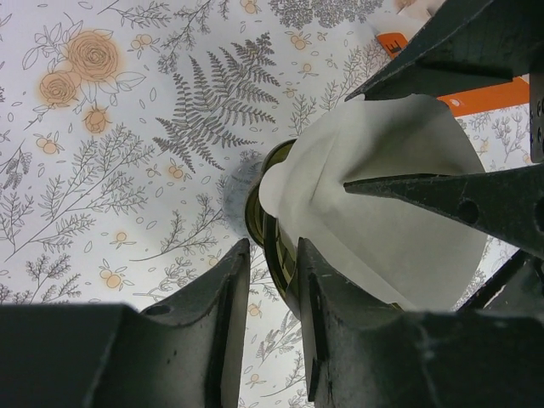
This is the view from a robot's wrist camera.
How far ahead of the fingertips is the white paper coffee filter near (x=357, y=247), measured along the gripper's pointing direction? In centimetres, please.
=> 1.4 cm
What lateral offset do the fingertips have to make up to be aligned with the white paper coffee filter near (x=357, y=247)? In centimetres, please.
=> 4.4 cm right
